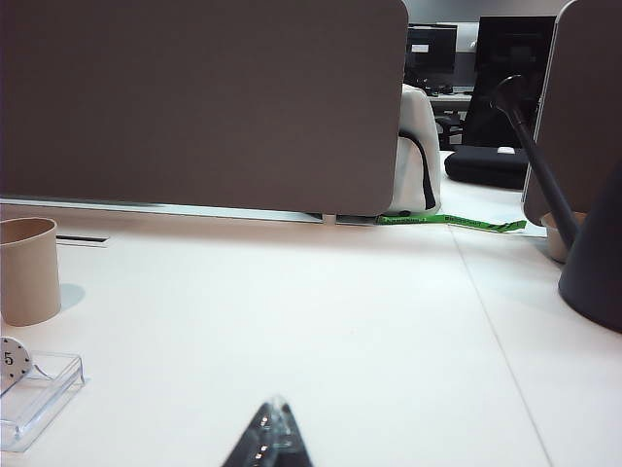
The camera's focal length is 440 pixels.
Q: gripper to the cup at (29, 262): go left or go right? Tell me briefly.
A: Pretty sure it's left.
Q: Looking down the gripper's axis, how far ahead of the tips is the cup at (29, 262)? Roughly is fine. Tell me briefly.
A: Around 28 centimetres to go.
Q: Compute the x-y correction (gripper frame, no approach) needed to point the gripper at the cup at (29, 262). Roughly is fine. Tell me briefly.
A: Shift 27 centimetres left and 17 centimetres down.
